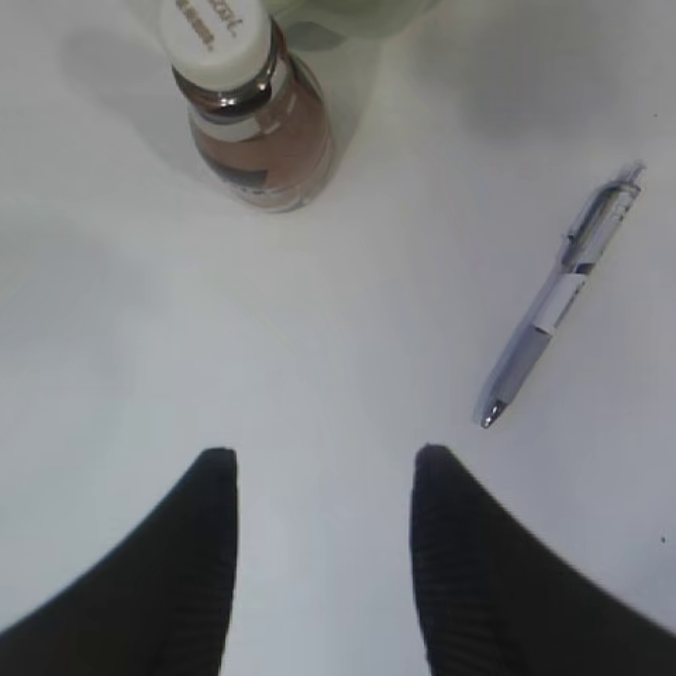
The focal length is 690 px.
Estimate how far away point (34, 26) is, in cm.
37.4
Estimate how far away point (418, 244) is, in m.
0.355
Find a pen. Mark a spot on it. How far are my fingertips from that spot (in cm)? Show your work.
Where the fingertips would meet: at (323, 497), depth ≈ 12.0 cm
Pen: at (611, 203), depth ≈ 33.9 cm
Forward = object depth − fingertip depth = 33.9 − 12.0 = 21.9 cm
Right of the fingertips ≈ 14.4 cm
Down from the fingertips ≈ -8.6 cm
Total distance = √(forward² + right² + down²) = √(21.9² + 14.4² + (-8.6)²) = 27.6 cm
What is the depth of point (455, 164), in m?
0.354
